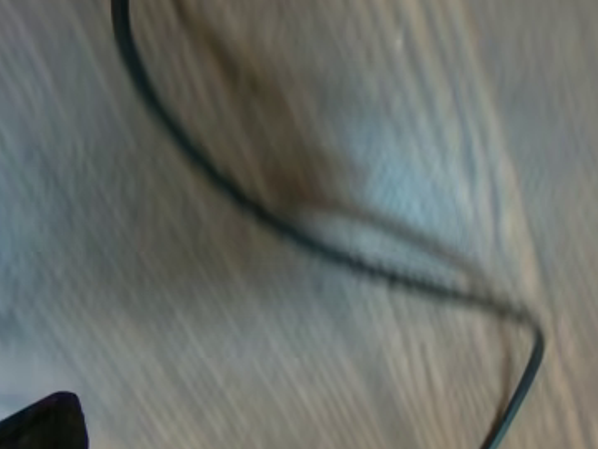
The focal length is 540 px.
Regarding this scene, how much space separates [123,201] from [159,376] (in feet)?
0.193

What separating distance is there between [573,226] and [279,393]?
0.401ft

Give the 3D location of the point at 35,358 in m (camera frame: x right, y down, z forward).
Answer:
(-0.080, 0.041, 0.171)

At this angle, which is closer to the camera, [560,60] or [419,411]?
[560,60]

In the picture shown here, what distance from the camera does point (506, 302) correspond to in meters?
0.192

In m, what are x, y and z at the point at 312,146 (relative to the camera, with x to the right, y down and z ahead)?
(0.005, -0.024, 0.167)

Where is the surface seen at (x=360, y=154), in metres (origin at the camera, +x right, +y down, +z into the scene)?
(0.020, -0.022, 0.170)

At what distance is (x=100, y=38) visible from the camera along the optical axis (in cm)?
15.1

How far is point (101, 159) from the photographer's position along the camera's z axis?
15.9 centimetres

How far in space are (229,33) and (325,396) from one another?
0.124m

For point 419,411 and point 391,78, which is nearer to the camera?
point 391,78

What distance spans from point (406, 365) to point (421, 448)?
38 mm

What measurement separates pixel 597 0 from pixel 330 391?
0.526 ft

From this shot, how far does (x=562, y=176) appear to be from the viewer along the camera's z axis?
18.3 cm

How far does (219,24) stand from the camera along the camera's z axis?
0.154 metres

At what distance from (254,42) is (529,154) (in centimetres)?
9.9

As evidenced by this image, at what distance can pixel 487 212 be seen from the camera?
182 millimetres

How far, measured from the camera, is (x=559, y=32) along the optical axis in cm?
16.9

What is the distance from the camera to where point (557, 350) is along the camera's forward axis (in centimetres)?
20.1

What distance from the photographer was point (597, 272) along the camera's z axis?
19.5 cm
